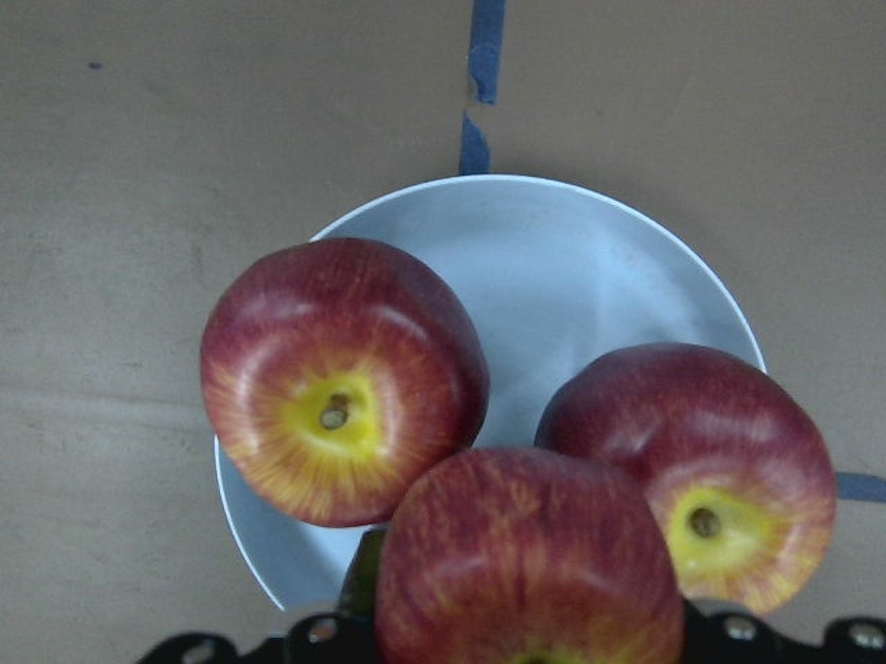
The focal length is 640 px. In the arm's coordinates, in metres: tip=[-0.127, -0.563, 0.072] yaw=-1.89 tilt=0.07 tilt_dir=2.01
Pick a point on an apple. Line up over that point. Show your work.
Apple: pixel (346, 372)
Where the gripper would land: (489, 466)
Gap right in the picture ≈ -0.036 m
Gap up in the picture ≈ 0.050 m
Picture right, in the arm's axes = (cos(yaw), sin(yaw)) = (cos(-1.89), sin(-1.89)) = (-0.314, -0.949)
Picture up, in the arm's axes = (-sin(yaw), cos(yaw)) = (0.949, -0.314)
Move = gap right × picture right + gap up × picture up = -0.036 × (-0.314, -0.949) + 0.050 × (0.949, -0.314) = (0.059, 0.018) m
Target = tip + move = (-0.127, -0.563) + (0.059, 0.018) = (-0.068, -0.545) m
Length of the move = √(0.059² + 0.018²) = 0.062 m
Lined up to begin with (within 0.02 m)? 0.062 ≥ 0.02, so no
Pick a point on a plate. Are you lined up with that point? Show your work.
Plate: pixel (564, 275)
Where the gripper would land: (489, 466)
Gap right in the picture ≈ 0.025 m
Gap up in the picture ≈ 0.069 m
Picture right, in the arm's axes = (cos(yaw), sin(yaw)) = (cos(-1.89), sin(-1.89)) = (-0.314, -0.949)
Picture up, in the arm's axes = (-sin(yaw), cos(yaw)) = (0.949, -0.314)
Move = gap right × picture right + gap up × picture up = 0.025 × (-0.314, -0.949) + 0.069 × (0.949, -0.314) = (0.058, -0.045) m
Target = tip + move = (-0.127, -0.563) + (0.058, -0.045) = (-0.069, -0.608) m
Length of the move = √(0.058² + (-0.045)²) = 0.073 m
Lined up (within 0.02 m)? 0.073 ≥ 0.02, so no
